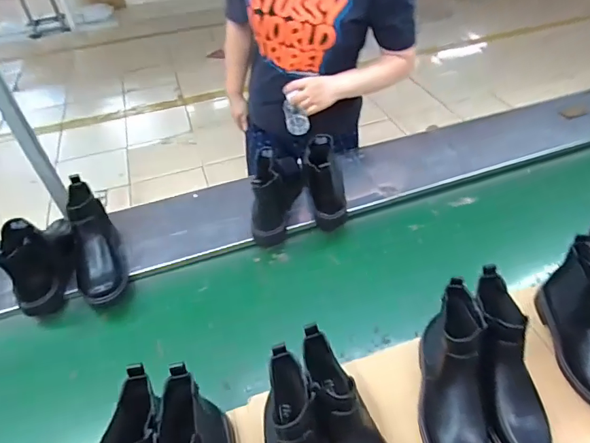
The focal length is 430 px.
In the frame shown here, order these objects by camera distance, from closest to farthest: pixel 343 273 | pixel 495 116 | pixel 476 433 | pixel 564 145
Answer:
pixel 476 433
pixel 343 273
pixel 564 145
pixel 495 116

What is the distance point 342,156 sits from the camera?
3.841 ft

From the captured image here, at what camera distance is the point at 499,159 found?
1.170 metres

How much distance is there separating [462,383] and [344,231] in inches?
16.89

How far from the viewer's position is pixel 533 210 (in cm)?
100.8

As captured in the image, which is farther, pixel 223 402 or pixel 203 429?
pixel 223 402

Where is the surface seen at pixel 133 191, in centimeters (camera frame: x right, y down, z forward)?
(-96.9, -18.4, 271.7)

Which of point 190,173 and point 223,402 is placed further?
point 190,173

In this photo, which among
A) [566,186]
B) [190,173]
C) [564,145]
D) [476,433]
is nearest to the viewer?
[476,433]

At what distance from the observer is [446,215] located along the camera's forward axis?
1.023 meters

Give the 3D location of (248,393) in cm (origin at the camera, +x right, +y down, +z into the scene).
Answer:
(-8.2, 30.8, 79.8)

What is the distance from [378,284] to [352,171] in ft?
1.330

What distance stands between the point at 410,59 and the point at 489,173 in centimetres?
38.3

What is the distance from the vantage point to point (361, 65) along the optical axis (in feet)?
3.902

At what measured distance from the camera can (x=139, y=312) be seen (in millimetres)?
883

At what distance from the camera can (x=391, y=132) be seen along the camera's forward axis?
2.696 metres

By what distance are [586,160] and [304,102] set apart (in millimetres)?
683

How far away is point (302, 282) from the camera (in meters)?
0.885

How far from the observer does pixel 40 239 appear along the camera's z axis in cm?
86.9

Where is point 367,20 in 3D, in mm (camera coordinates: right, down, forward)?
(192, -533, 1121)

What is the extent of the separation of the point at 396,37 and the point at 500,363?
86.1 centimetres

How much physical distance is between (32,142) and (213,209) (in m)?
0.435
